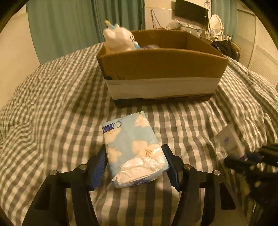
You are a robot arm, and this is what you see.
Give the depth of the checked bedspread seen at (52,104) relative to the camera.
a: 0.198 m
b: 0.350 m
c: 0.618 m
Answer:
a
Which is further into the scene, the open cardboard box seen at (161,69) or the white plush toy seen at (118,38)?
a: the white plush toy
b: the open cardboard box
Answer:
b
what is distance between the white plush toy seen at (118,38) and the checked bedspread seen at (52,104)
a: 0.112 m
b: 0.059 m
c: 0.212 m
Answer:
c
